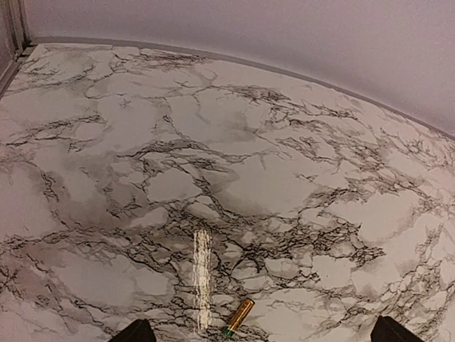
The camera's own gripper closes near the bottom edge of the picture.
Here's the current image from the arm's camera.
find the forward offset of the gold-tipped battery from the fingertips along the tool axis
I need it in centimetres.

about 11.8 centimetres

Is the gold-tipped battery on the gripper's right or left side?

left

